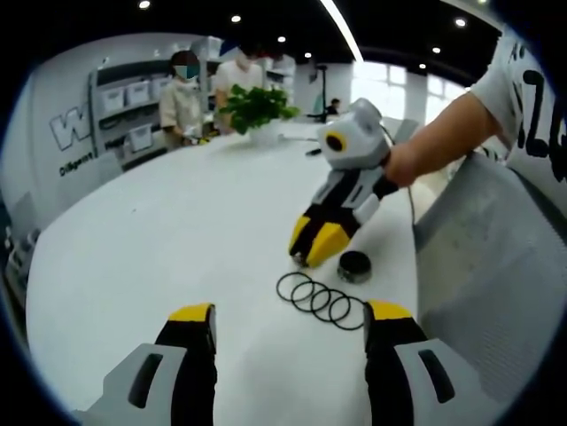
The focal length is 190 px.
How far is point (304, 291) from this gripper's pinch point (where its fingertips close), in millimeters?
95

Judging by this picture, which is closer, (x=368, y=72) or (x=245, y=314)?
(x=245, y=314)

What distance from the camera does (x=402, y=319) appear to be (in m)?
0.076

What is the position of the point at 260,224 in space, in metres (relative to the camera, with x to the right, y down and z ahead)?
(-0.046, 0.010, 0.317)

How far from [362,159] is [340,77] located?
4867 millimetres

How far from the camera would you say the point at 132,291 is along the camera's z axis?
0.600 ft

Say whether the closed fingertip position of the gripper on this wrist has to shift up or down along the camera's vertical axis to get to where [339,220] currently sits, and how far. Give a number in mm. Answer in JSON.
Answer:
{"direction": "up", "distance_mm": 56}

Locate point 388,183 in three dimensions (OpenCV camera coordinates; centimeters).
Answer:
(12.8, -4.4, 21.1)

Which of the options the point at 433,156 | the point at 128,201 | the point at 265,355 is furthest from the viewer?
the point at 128,201

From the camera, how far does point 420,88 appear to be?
2.726 m

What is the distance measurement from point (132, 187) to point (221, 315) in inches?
24.75

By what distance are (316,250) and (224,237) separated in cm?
16.3

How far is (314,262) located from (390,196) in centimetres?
31.4

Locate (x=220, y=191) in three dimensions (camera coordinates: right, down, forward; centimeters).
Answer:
(-16.0, -6.4, 42.9)

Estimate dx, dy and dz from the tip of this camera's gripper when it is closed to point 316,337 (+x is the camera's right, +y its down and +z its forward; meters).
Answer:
(0.025, 0.059, 0.041)

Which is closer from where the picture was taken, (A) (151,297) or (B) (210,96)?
(A) (151,297)

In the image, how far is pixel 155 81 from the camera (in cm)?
125.5

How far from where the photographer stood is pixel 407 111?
315.8 centimetres

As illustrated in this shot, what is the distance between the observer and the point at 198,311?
0.087 meters

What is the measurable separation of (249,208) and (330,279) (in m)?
0.212

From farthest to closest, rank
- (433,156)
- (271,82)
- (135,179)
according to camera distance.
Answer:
(271,82), (135,179), (433,156)

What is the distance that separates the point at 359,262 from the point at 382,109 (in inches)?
182.70

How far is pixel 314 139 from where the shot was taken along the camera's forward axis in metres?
0.911

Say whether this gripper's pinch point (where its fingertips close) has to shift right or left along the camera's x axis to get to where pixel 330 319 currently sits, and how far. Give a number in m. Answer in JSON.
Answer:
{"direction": "right", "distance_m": 0.041}

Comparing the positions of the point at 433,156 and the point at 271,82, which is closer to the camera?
the point at 433,156

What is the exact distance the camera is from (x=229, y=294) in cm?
20.0

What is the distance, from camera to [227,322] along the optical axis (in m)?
0.169
